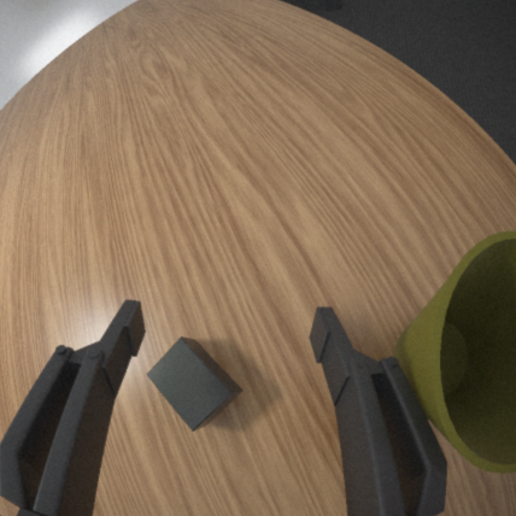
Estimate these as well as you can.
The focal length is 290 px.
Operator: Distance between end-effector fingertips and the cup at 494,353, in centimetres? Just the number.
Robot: 15.1
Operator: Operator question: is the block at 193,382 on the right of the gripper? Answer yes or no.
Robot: no
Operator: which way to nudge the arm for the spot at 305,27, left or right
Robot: right
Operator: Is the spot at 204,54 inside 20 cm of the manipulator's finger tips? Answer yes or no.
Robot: no
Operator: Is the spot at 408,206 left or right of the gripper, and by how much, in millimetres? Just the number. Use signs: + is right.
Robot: +130
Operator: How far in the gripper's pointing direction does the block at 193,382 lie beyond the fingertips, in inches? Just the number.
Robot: 0.2
